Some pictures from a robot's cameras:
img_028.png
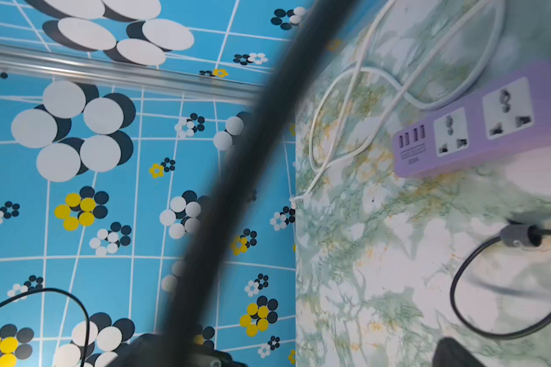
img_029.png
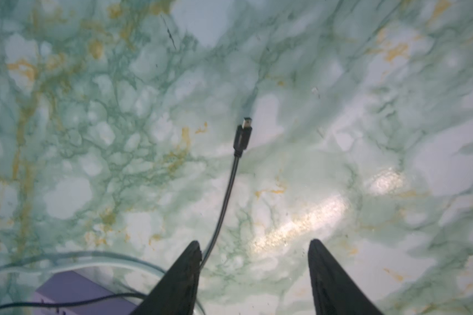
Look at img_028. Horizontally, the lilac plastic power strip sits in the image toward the right.
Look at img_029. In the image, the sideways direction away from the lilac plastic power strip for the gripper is right.
